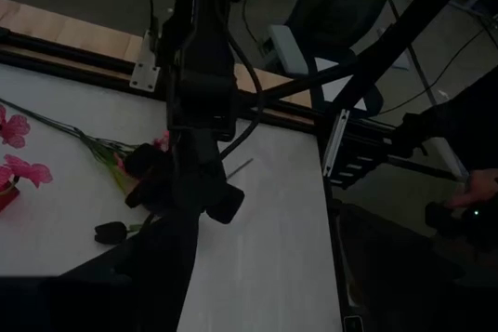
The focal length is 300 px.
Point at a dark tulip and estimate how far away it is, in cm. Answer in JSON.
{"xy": [111, 231], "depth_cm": 45.0}
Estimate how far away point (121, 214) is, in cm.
49.3
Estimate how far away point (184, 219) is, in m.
0.089
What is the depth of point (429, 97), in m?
2.448
